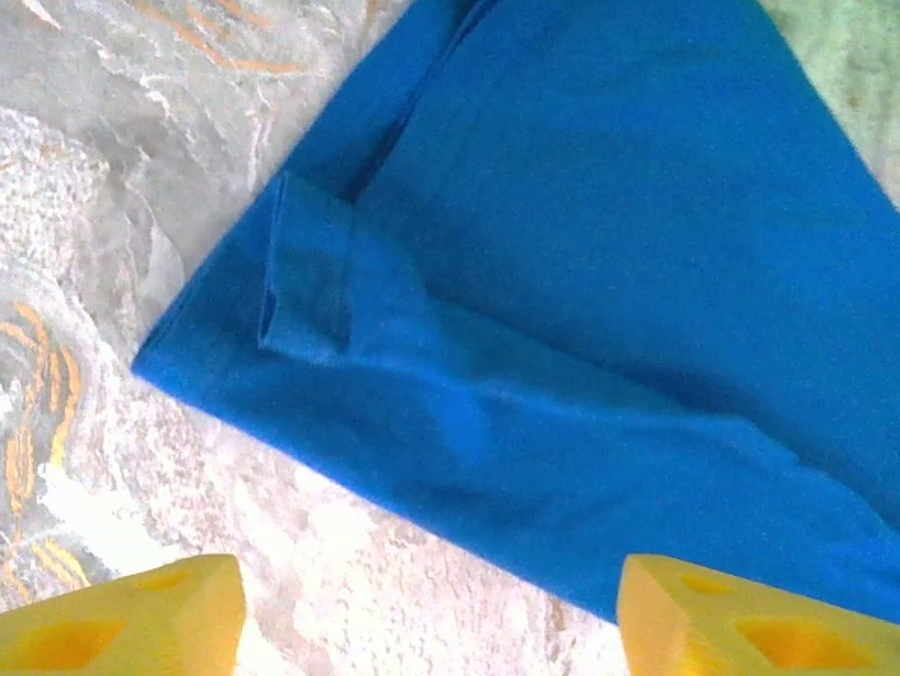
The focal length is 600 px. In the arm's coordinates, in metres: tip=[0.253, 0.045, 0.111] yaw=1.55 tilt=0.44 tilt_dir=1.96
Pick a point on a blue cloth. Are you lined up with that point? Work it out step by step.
Blue cloth: at (558, 294)
Where the gripper would land: (303, 402)
Gap right in the image ≈ 0.088 m
Gap up in the image ≈ 0.026 m
Image right, in the arm's axes = (cos(yaw), sin(yaw)) = (cos(1.55), sin(1.55)) = (0.021, 1.000)
Image up, in the arm's axes = (-sin(yaw), cos(yaw)) = (-1.000, 0.021)
Move = gap right × image right + gap up × image up = 0.088 × (0.021, 1.000) + 0.026 × (-1.000, 0.021) = (-0.024, 0.089) m
Goal = tip + move = (0.253, 0.045) + (-0.024, 0.089) = (0.229, 0.134) m
Distance to move = √((-0.024)² + 0.089²) = 0.092 m
Lined up (within 0.02 m)? 0.092 ≥ 0.02, so no
